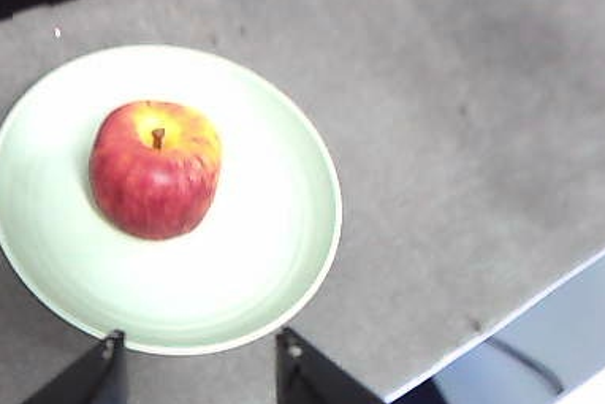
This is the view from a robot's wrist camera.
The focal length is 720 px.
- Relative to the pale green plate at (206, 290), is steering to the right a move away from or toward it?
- Away from
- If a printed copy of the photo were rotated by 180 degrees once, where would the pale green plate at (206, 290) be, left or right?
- Right
